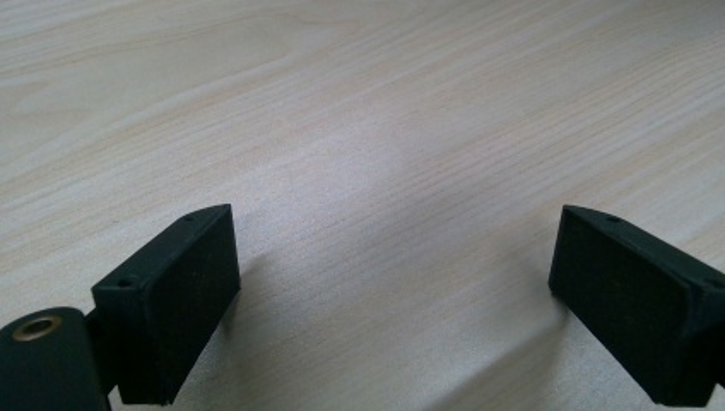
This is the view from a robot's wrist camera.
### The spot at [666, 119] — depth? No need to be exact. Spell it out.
Seventeen centimetres

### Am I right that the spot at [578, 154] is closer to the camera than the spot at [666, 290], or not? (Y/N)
N

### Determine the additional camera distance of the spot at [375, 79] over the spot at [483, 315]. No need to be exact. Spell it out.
Five centimetres

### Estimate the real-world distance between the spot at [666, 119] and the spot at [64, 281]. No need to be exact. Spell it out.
Twenty-five centimetres

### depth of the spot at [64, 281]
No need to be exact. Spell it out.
Thirteen centimetres

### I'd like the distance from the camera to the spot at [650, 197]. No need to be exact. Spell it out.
Fifteen centimetres

